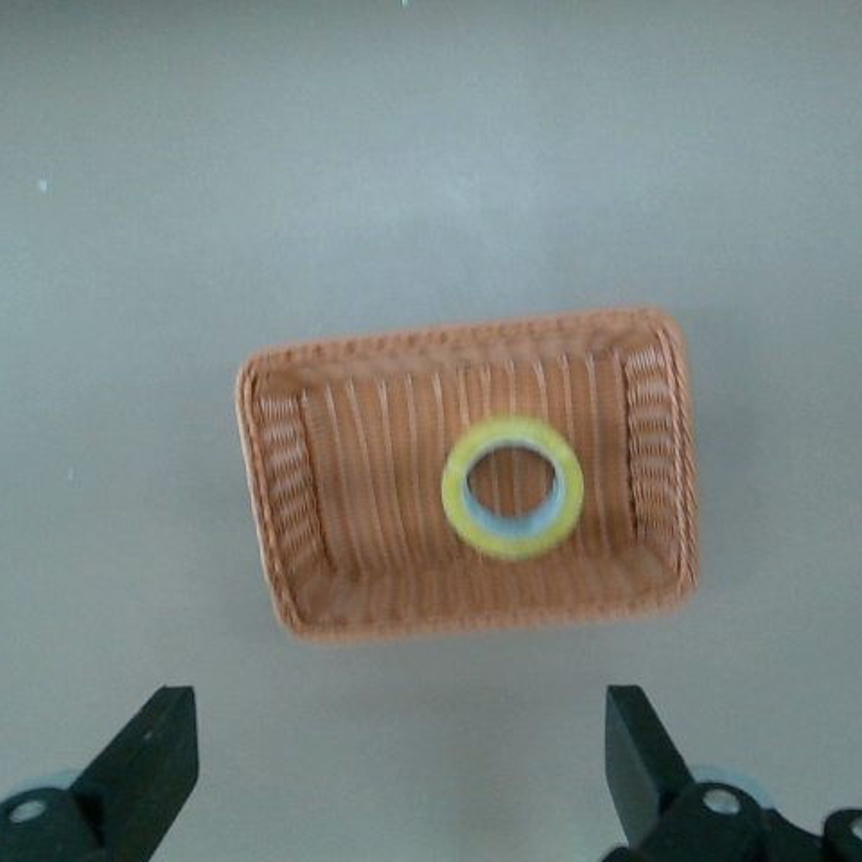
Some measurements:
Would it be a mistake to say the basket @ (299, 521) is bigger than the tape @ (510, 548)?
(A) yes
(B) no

(B) no

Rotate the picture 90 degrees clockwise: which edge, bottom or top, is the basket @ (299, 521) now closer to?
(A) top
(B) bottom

(A) top

